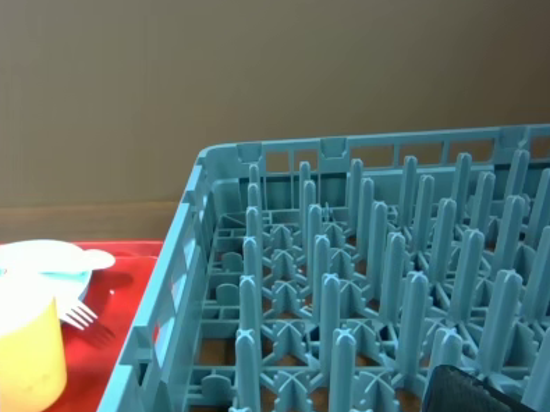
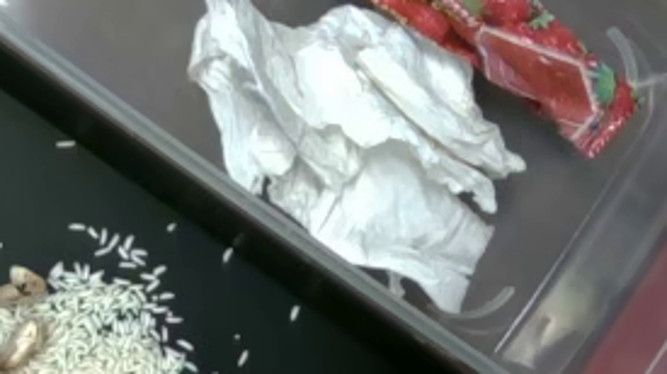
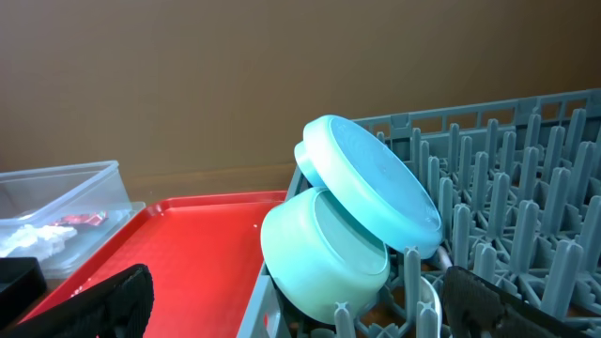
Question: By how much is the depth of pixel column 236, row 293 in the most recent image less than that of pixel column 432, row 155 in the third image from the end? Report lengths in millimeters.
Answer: 194 millimetres.

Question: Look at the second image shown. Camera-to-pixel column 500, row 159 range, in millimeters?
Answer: 308 millimetres.

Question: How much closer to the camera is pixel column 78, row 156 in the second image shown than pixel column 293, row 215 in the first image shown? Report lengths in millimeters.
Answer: 221 millimetres.

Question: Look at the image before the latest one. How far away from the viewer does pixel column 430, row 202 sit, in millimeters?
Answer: 294 millimetres.

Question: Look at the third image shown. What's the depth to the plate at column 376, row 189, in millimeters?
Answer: 256 millimetres.

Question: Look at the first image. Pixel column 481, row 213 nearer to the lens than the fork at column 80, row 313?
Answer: Nope.

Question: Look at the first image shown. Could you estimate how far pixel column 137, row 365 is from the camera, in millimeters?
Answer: 237 millimetres.

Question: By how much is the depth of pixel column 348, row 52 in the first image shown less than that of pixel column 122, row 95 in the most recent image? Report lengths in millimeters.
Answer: 89 millimetres.

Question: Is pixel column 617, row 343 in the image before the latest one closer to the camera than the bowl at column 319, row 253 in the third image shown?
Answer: Nope.

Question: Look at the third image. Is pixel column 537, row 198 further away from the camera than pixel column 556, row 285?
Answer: Yep.

